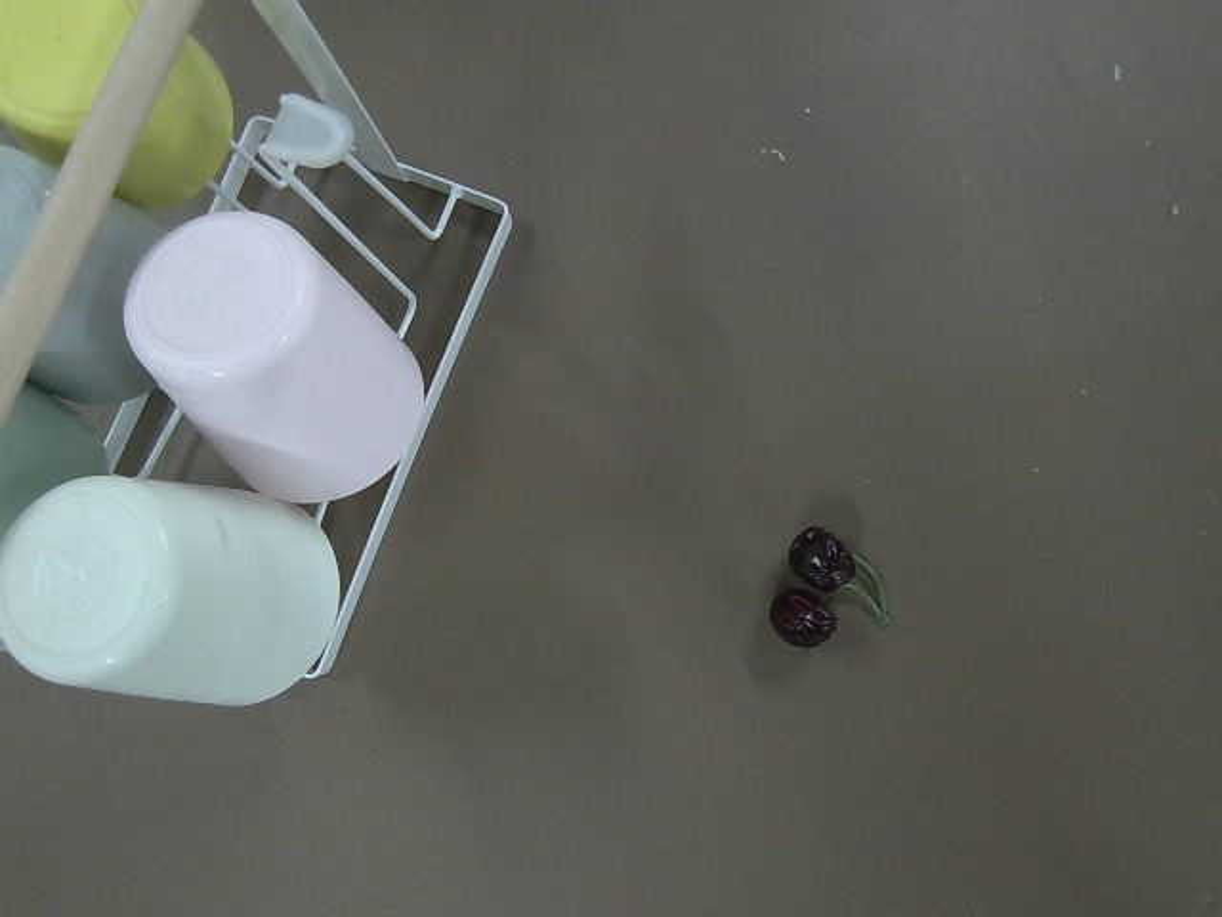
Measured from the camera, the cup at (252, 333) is 24 centimetres away.
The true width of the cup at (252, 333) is 6 centimetres.
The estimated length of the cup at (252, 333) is 10 centimetres.
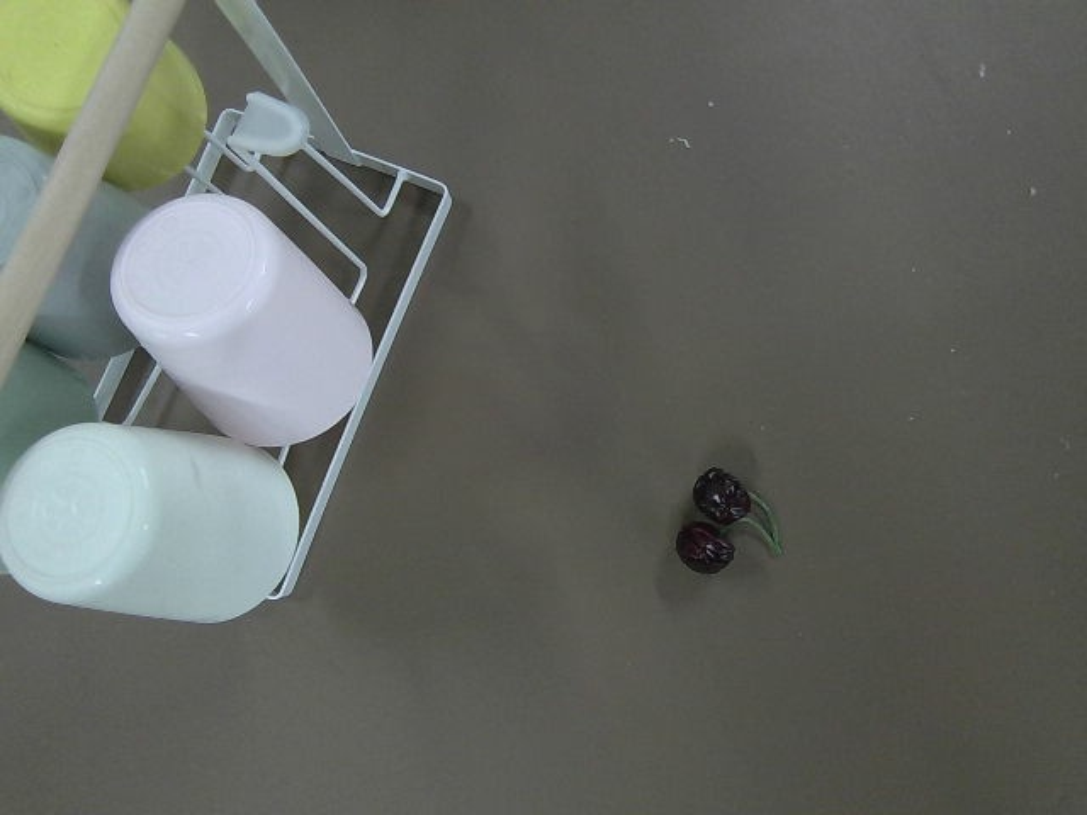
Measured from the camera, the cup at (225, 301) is 25 centimetres away.
